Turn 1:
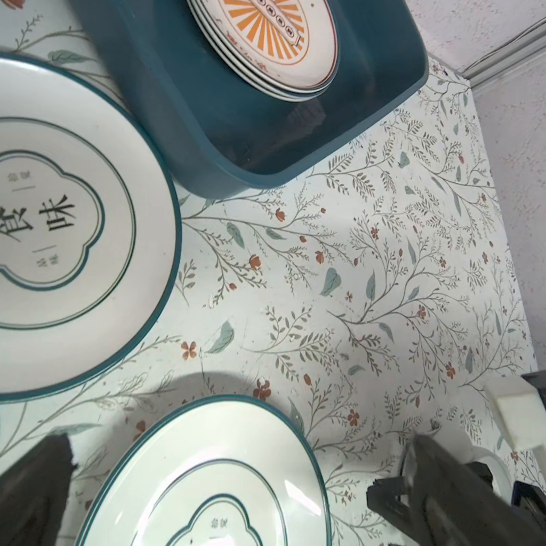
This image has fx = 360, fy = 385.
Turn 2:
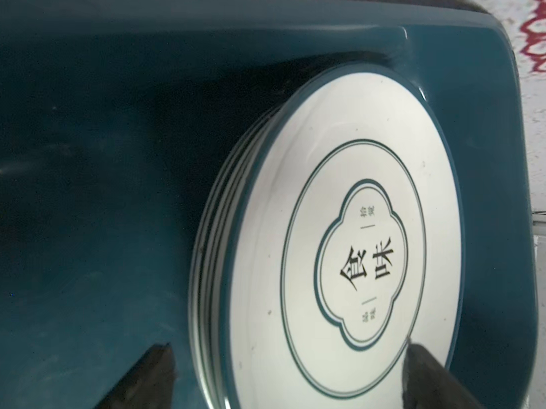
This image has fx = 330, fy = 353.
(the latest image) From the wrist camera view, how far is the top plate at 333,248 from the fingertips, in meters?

0.064 meters

